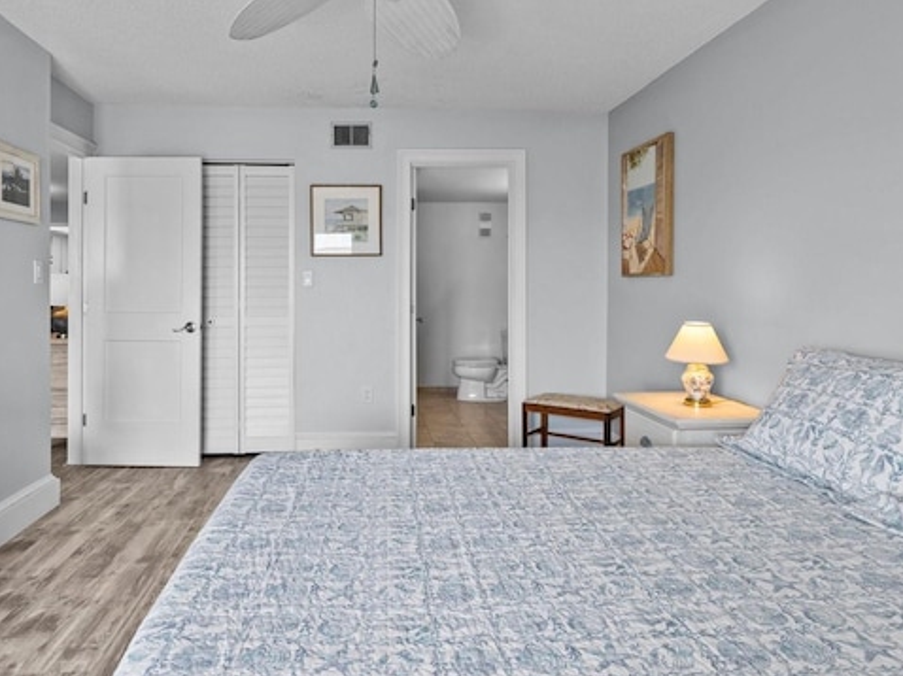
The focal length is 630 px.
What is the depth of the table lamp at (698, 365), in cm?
288.5
